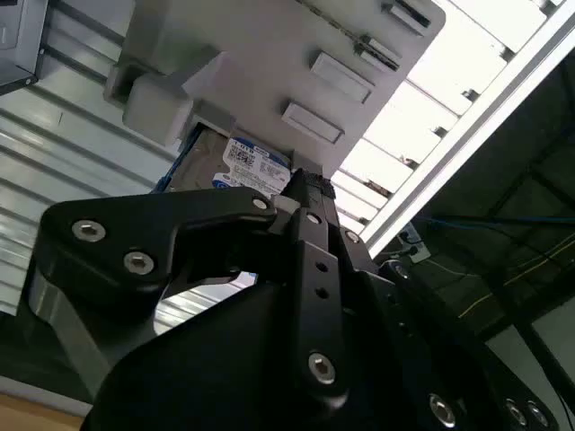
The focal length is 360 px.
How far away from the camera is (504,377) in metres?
0.09

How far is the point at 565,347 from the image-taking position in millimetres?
1216

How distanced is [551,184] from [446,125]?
3.603ft

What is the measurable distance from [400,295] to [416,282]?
0.069ft

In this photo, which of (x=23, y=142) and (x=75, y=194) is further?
(x=75, y=194)

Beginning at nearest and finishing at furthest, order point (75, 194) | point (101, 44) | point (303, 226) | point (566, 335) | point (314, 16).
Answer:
1. point (303, 226)
2. point (314, 16)
3. point (101, 44)
4. point (75, 194)
5. point (566, 335)

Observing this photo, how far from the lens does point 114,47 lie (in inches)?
11.81

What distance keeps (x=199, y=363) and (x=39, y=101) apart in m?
0.36

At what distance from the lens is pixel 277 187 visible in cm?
27.9

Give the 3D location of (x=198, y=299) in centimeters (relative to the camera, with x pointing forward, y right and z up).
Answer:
(45.9, -11.3, -11.0)

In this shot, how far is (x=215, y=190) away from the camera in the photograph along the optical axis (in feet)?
0.35

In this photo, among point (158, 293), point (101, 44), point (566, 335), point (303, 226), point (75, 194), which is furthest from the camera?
point (566, 335)

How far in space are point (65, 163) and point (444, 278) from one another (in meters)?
1.49

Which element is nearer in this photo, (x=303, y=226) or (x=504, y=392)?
(x=504, y=392)

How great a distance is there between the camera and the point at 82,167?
1.189ft

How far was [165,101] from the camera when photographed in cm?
18.1

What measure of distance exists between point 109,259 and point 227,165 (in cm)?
20.0

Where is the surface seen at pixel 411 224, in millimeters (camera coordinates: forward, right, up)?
(1344, 476, -42)

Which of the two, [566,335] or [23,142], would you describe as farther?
[566,335]

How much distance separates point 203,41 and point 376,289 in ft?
0.88

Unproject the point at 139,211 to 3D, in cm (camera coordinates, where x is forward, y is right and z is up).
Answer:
(8.3, -3.4, 0.1)

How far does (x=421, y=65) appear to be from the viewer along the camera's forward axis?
0.997ft

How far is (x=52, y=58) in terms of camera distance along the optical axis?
0.31 m
